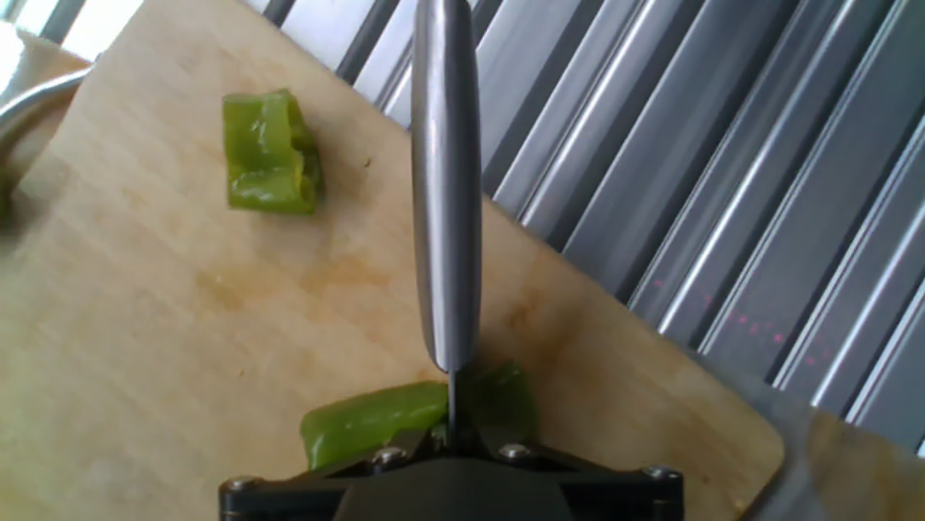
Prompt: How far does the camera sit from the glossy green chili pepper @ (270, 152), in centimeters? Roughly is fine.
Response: Approximately 25 cm

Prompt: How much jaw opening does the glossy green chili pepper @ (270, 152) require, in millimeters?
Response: Approximately 34 mm

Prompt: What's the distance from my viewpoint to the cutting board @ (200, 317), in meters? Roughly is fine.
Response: Approximately 0.27 m

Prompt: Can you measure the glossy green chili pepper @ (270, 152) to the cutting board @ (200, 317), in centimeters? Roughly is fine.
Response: Approximately 8 cm

